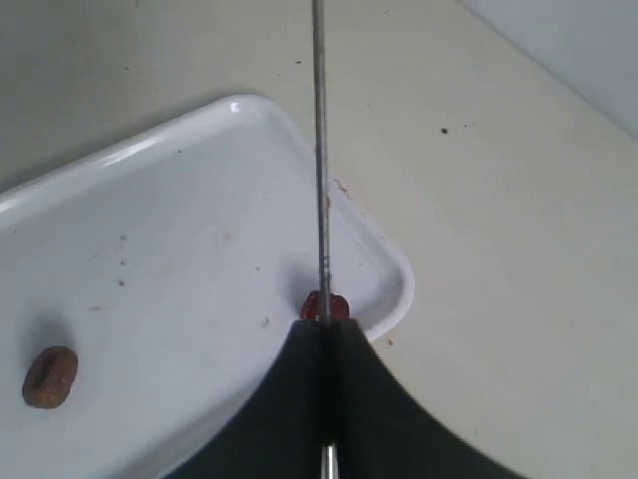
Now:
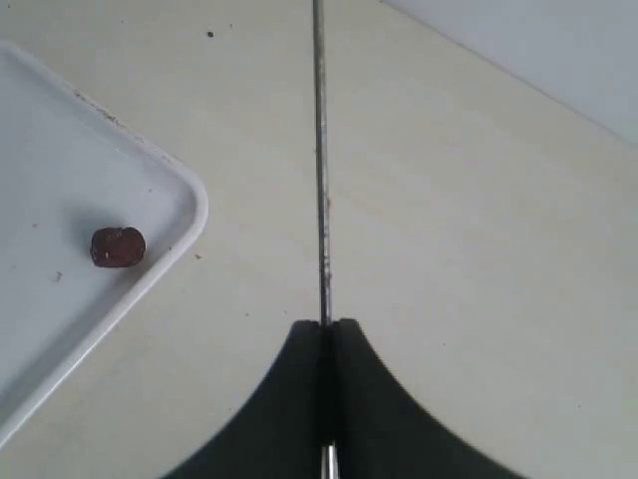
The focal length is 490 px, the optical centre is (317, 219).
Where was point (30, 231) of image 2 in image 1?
[254, 273]
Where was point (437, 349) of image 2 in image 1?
out of view
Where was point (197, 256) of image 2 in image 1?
[390, 342]
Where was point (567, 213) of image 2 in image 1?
out of view
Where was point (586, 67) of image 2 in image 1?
out of view
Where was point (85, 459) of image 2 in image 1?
out of view
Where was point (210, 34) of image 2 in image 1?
[444, 130]
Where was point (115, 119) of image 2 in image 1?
[345, 191]
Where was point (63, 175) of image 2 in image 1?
[291, 230]
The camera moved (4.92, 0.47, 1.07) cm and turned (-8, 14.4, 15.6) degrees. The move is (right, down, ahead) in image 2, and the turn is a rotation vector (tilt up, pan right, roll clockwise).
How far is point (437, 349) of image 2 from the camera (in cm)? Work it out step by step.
Same point in image 1: out of view, so can't triangulate
Depth by eye ≈ 26.8 cm
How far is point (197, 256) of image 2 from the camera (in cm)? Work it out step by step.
Same point in image 1: (390, 342)
Lens distortion: small
With the camera's turn undone = (390, 342) rotated by (8, -14.4, -15.6) degrees = (287, 264)
Disparity in x = 287 - 197 = 90 px
Pixels from centre = 287 - 317 = -30 px
Depth = (focal length · move right - pixels from centre · move ahead) / disparity = (490 · 4.92 - (-30) · 1.07) / 90 = (2410.8 - (-32.1)) / 90 = 2442.9 / 90 = 27.1 cm
